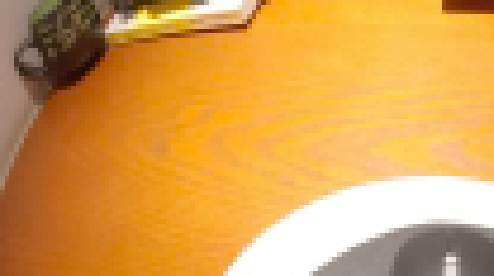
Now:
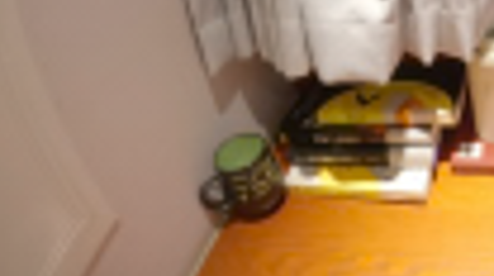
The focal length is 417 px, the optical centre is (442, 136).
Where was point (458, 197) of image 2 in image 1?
[294, 16]
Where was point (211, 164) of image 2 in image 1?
[27, 23]
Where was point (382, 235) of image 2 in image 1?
[185, 73]
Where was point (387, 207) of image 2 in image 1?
[199, 38]
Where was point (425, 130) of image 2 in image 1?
out of view
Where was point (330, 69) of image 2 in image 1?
out of view
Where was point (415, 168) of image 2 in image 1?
out of view
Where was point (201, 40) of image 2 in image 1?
out of view
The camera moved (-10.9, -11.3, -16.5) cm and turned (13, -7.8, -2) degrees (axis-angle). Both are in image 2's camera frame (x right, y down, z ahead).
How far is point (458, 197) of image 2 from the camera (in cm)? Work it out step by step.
In image 1: (294, 16)
Lens distortion: too large to triangulate
Depth ≈ 56.4 cm
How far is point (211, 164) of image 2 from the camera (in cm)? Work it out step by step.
In image 1: (27, 23)
Lens distortion: too large to triangulate
Depth ≈ 52.6 cm
